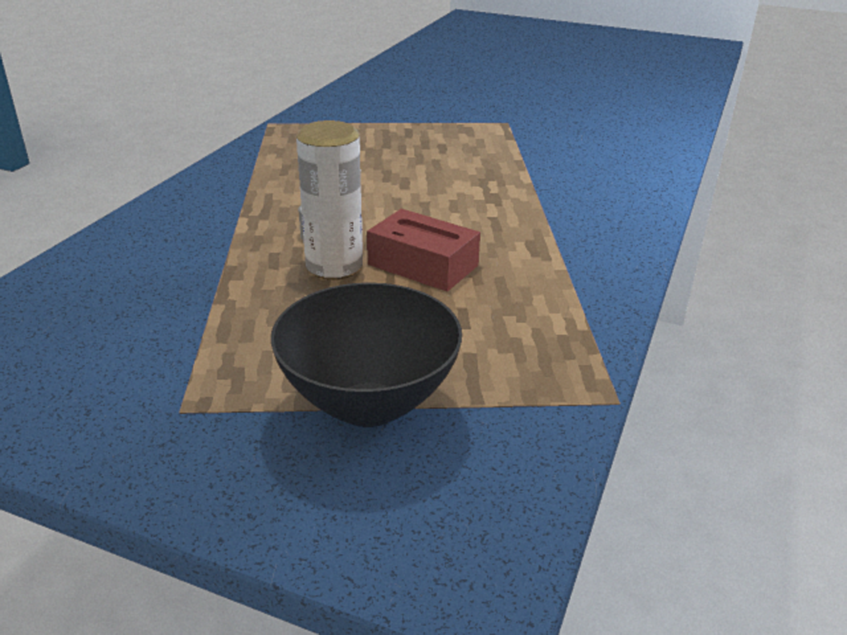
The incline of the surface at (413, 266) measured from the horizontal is 90°.
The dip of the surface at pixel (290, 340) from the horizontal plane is 66°.
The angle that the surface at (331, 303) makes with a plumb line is 18°.
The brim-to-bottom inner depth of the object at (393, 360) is 6.3 centimetres.
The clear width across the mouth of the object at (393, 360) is 12.6 centimetres.
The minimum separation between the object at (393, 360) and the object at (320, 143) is 11.3 centimetres.
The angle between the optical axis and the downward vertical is 57°.
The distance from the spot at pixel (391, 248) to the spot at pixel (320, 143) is 12.1 centimetres.
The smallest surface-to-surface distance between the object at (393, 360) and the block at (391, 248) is 11.0 centimetres.
